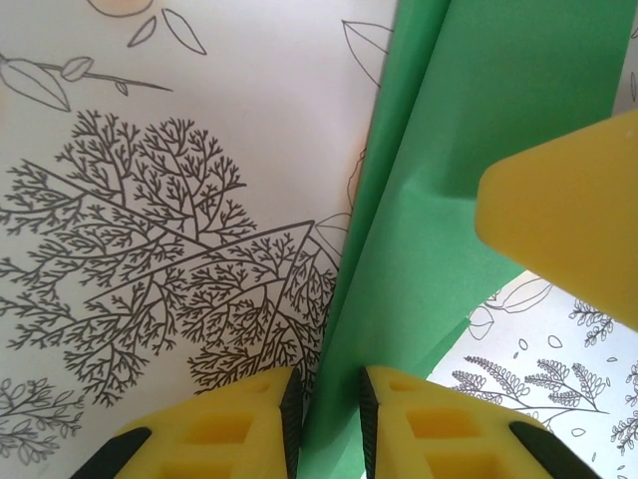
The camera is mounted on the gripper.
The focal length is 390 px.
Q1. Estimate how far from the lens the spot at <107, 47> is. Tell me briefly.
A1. In this image, the depth of the spot at <107, 47> is roughly 0.073 meters.

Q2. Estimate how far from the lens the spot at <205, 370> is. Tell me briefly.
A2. In this image, the depth of the spot at <205, 370> is roughly 0.087 meters.

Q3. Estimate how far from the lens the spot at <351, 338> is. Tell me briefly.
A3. In this image, the depth of the spot at <351, 338> is roughly 0.096 meters.

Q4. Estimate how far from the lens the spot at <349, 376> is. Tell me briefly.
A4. In this image, the depth of the spot at <349, 376> is roughly 0.097 meters.

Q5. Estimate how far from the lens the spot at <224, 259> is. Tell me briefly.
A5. In this image, the depth of the spot at <224, 259> is roughly 0.085 meters.

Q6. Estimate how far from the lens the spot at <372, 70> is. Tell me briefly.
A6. In this image, the depth of the spot at <372, 70> is roughly 0.091 meters.

